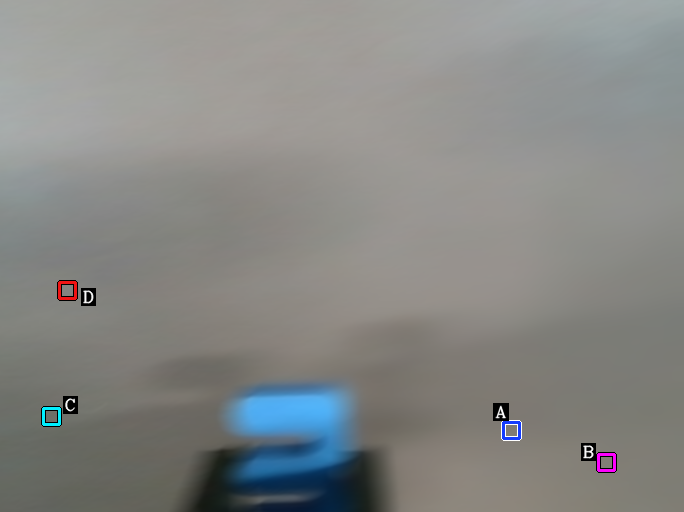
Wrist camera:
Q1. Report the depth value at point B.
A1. 21.2cm

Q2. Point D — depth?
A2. 20.0cm

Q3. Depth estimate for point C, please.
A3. 20.8cm

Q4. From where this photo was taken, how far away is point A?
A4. 21.0cm

